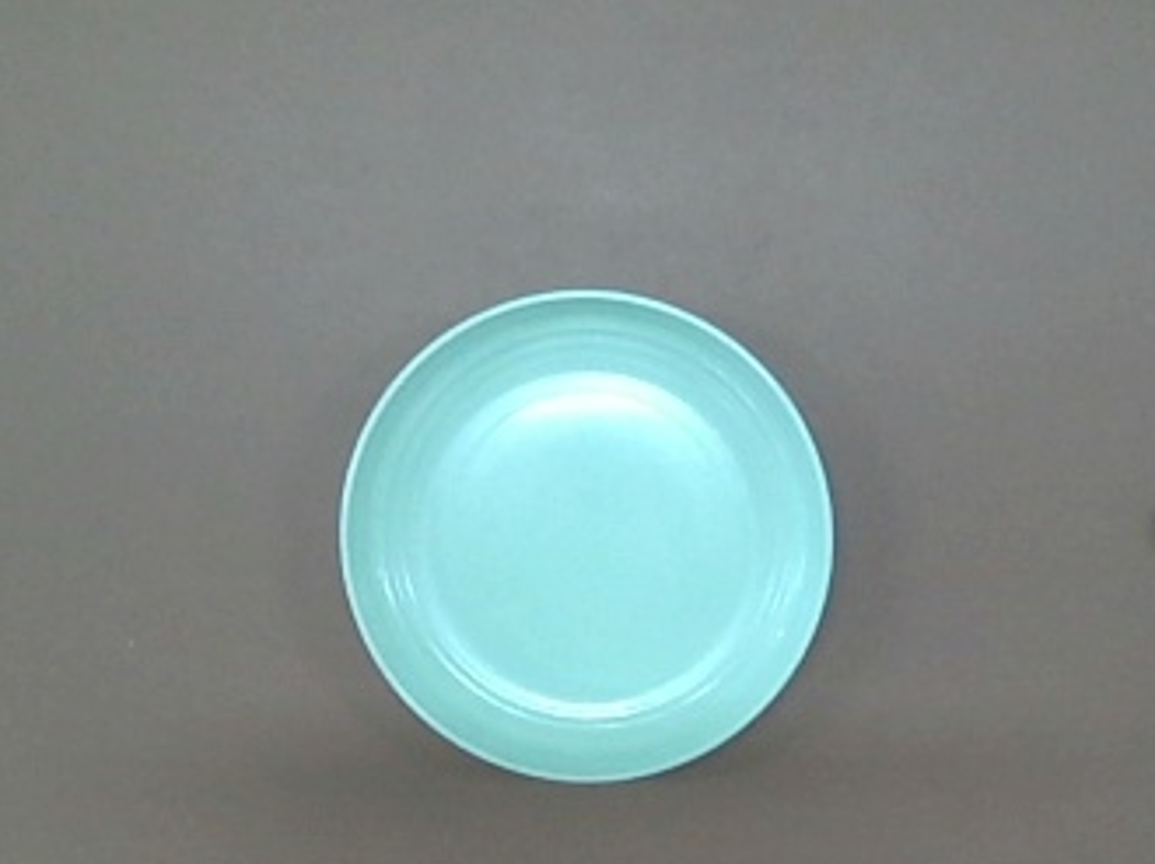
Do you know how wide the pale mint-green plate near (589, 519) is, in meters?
0.196 meters

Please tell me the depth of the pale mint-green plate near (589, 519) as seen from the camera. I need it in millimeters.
558 millimeters

